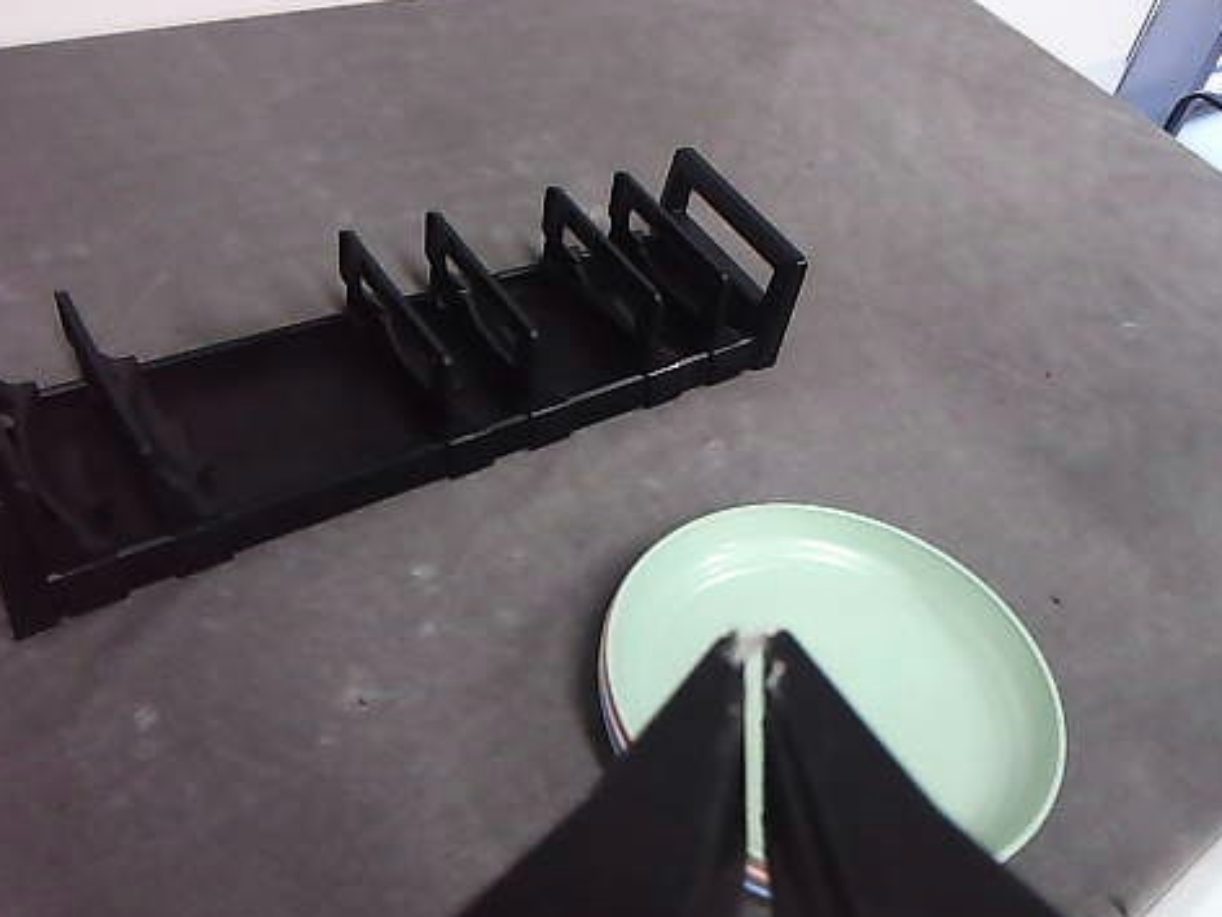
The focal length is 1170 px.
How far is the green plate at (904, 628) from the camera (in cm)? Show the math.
Actual span: about 20.7 cm
Edge pixels: (617, 596), (1062, 726)
Apparent span = sqrt((1062 - 617)^2 + (726 - 596)^2) = 464 px
Distance = focal length * actual span / apparent span = 1170 * 20.7 / 464 = 52.2 cm
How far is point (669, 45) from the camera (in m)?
0.966
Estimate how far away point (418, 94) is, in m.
0.821
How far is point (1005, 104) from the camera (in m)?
1.038
